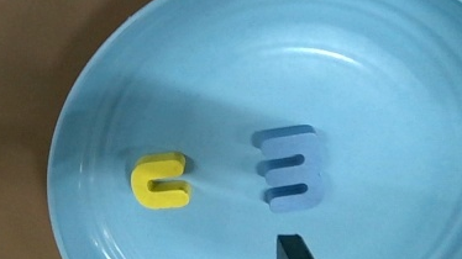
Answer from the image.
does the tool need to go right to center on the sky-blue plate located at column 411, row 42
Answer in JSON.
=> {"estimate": true}
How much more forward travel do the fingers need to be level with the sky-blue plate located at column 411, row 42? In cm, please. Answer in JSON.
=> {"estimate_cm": 2.6}
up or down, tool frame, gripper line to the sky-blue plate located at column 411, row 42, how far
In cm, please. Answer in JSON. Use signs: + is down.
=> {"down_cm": -6.7}
